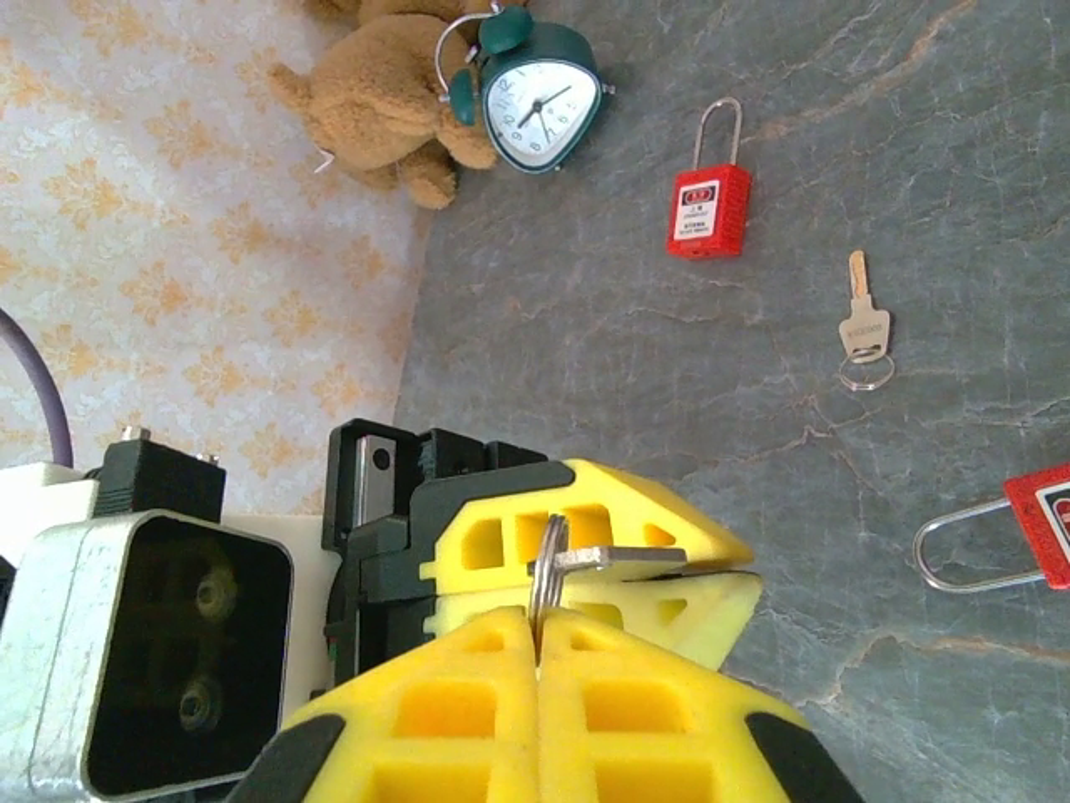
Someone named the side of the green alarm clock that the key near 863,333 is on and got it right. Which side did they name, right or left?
right

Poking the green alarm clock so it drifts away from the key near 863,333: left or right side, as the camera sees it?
right

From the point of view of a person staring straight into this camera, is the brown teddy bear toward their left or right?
right

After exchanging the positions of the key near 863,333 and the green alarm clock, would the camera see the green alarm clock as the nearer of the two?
yes

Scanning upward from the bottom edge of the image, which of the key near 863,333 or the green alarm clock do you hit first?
the key

